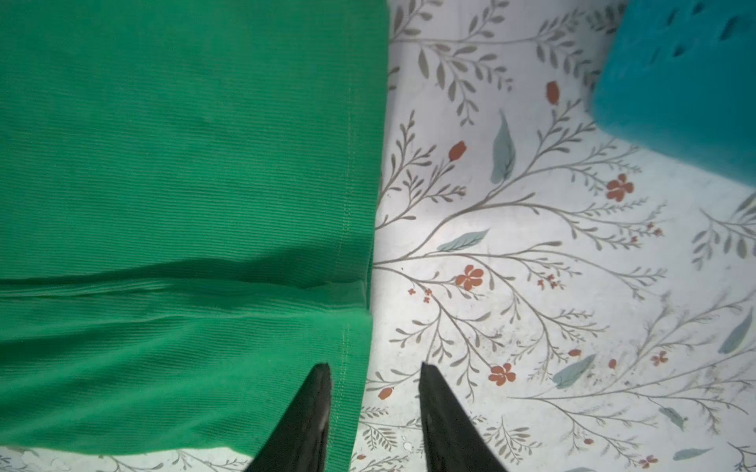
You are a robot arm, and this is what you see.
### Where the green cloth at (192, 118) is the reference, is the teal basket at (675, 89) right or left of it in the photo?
right

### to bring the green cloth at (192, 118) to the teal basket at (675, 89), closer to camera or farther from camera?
closer

